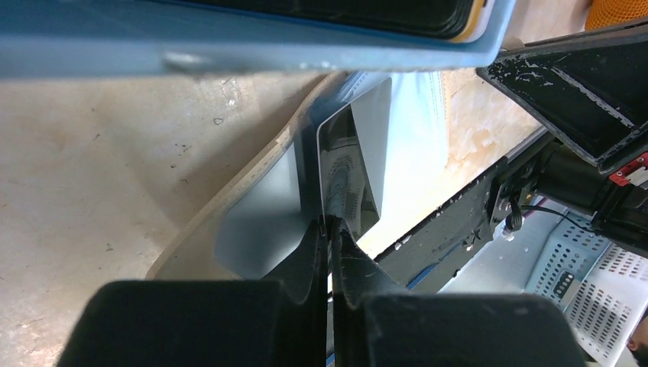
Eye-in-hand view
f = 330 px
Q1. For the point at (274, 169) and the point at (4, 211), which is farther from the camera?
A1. The point at (274, 169)

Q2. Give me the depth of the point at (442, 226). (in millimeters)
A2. 273 mm

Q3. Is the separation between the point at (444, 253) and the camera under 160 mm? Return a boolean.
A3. False

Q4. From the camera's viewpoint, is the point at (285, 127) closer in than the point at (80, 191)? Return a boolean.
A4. False

